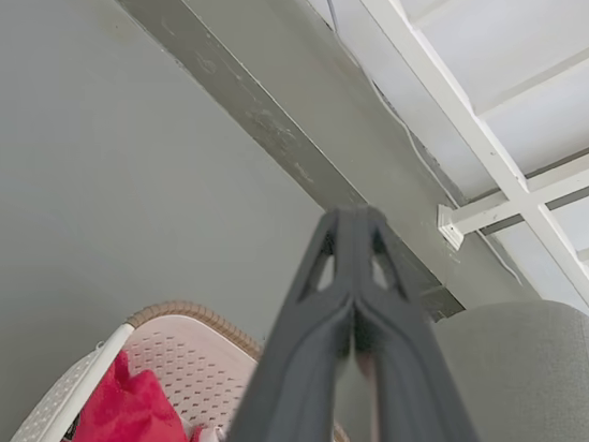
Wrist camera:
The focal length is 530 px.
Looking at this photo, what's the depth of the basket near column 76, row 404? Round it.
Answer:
~0.34m.
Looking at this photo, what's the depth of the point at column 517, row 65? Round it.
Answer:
~1.01m.
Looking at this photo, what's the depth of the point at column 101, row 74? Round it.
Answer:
~0.64m.
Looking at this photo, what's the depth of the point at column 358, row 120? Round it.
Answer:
~0.94m.
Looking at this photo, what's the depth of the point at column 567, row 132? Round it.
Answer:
~1.06m.
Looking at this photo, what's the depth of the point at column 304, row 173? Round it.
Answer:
~0.84m.
